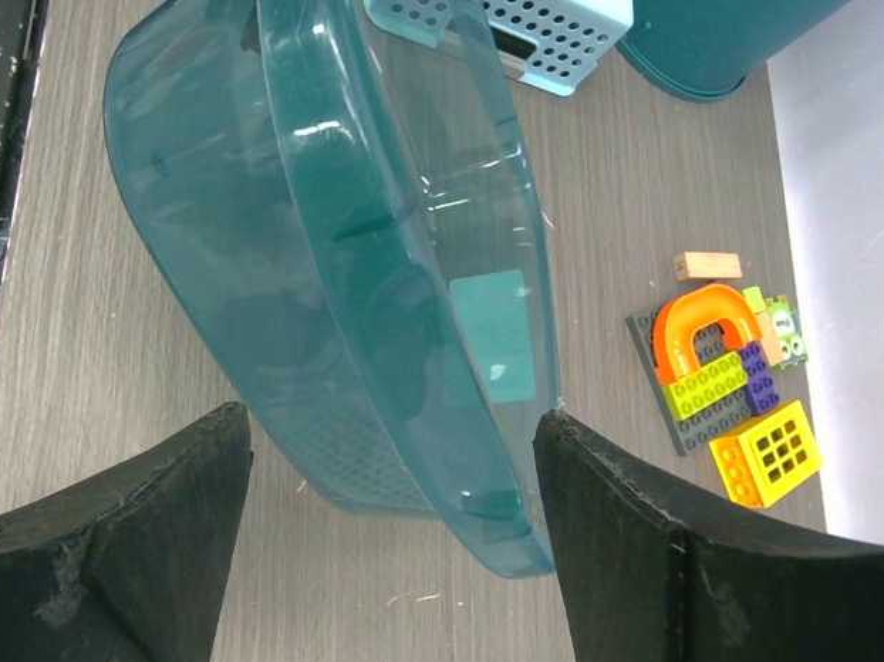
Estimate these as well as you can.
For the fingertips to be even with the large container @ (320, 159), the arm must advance 0.9 in.
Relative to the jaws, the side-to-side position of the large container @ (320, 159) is 0.5 in to the left.
